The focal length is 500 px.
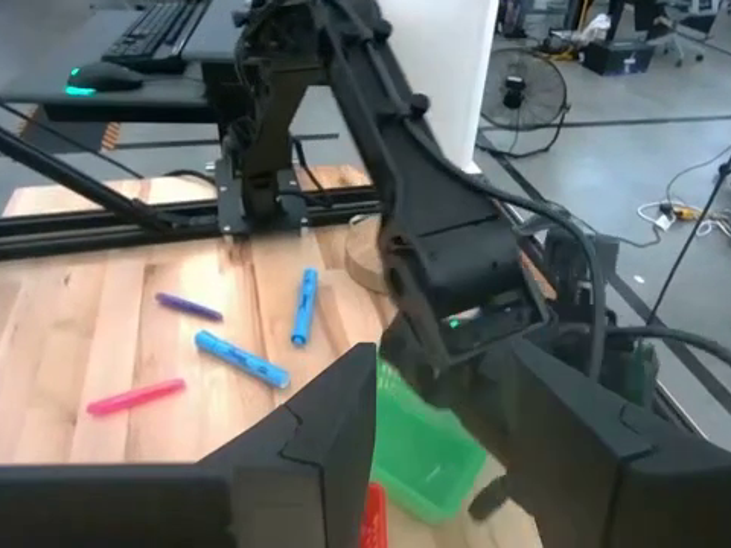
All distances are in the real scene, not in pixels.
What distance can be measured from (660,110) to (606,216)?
1732 mm

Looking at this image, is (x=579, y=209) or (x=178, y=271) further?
(x=579, y=209)

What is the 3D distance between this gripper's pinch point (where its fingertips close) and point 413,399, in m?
0.40

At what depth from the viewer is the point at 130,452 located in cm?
46.2

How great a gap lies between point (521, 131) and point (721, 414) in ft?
6.43

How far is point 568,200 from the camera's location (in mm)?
2476

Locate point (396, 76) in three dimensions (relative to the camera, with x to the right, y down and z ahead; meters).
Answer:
(0.021, -0.129, 0.321)

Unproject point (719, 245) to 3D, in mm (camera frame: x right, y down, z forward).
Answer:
(1667, -133, 2199)

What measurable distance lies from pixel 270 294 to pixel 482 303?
40.0cm

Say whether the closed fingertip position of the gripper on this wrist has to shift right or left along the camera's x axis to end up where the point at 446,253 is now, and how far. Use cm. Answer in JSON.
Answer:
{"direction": "right", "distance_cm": 2.8}

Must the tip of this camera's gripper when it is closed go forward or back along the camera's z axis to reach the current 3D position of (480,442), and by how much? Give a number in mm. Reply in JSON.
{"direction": "forward", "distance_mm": 154}

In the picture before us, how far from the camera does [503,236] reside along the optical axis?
0.28 meters

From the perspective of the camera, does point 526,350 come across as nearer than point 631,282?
Yes

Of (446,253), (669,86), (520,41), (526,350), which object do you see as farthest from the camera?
(520,41)

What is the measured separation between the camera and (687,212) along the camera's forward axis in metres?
2.40

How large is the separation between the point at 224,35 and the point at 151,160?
5.641ft

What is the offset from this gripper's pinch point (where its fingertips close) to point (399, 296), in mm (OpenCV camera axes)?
(3, -6, 181)

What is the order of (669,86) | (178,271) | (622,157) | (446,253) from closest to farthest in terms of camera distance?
(446,253) → (178,271) → (622,157) → (669,86)

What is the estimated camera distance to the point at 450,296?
0.27 metres

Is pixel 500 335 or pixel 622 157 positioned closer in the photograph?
pixel 500 335

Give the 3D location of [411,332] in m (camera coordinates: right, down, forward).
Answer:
(0.029, 0.036, 0.306)

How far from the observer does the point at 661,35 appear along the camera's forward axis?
4373 millimetres

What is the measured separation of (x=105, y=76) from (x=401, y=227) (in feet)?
2.89

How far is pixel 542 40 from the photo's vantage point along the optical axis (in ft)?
14.38

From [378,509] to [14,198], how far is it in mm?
712

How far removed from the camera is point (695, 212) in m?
2.41

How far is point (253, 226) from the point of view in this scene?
715 millimetres
